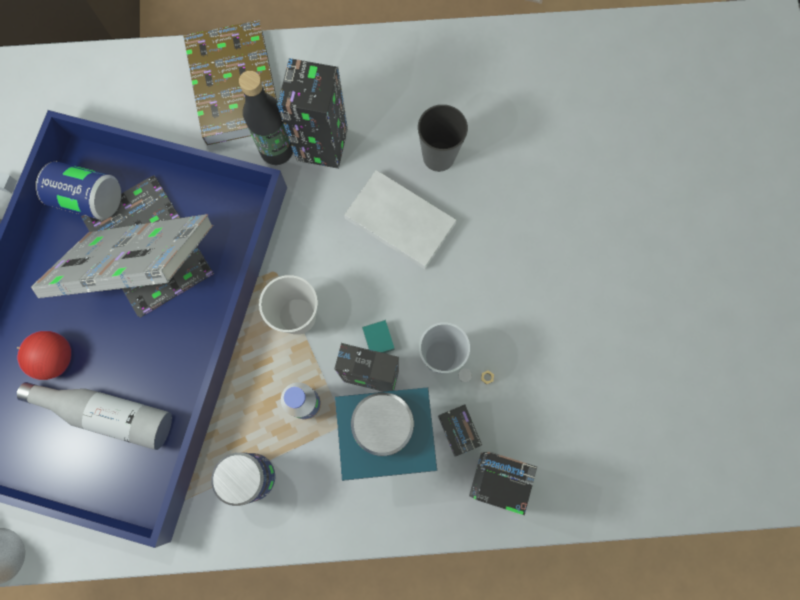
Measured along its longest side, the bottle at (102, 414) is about 24cm.
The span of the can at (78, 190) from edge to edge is 7cm.
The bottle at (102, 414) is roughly 6cm across.
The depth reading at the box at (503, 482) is 100cm.
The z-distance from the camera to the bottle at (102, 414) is 108cm.
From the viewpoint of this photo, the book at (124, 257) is 106cm away.
